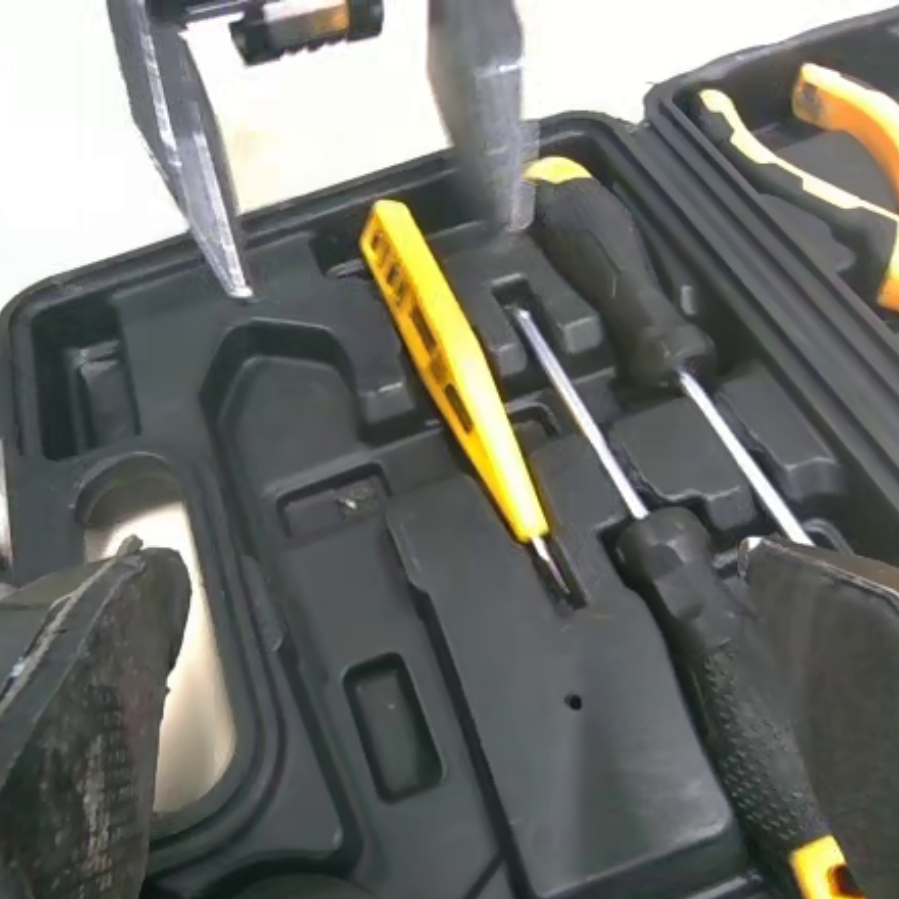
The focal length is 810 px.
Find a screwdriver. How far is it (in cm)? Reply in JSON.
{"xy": [585, 229], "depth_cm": 21.0}
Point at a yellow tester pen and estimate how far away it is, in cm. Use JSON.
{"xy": [432, 321], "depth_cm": 19.5}
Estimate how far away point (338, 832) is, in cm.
14.8
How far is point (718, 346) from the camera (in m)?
0.20
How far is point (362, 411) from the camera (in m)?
0.20
